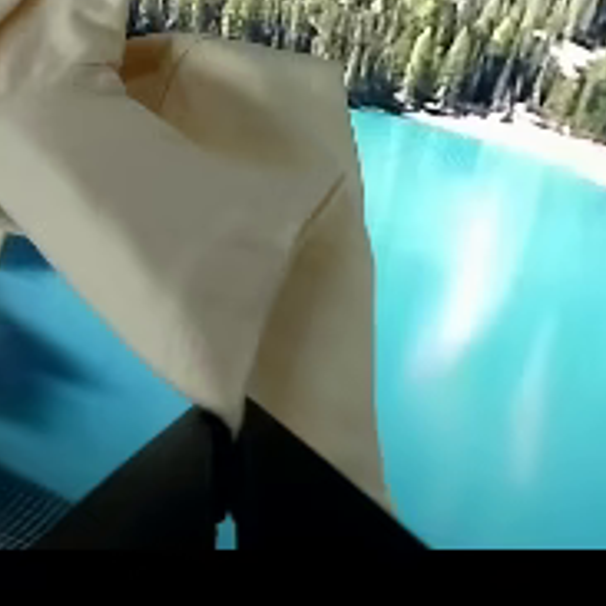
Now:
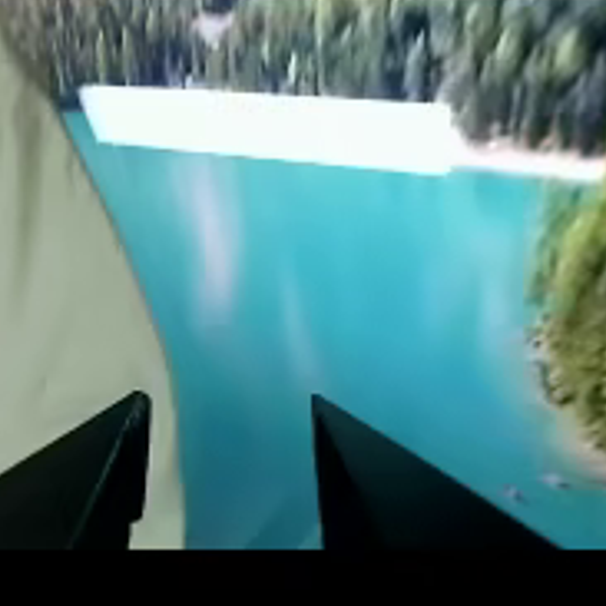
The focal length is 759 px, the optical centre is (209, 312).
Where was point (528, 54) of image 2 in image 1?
out of view
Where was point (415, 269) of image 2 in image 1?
out of view
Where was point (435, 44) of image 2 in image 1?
out of view
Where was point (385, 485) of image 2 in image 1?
on the gripper
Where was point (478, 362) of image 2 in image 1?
out of view
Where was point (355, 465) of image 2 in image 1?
on the gripper
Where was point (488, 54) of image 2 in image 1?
out of view
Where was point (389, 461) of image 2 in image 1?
on the gripper
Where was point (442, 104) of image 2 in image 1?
out of view
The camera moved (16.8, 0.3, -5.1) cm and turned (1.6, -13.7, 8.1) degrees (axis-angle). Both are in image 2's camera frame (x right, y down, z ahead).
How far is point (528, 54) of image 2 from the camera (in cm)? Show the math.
Same point in image 1: out of view, so can't triangulate
Depth by eye ≈ 23.1 cm
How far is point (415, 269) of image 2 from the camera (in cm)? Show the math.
Same point in image 1: out of view, so can't triangulate
Depth by eye ≈ 27.7 cm
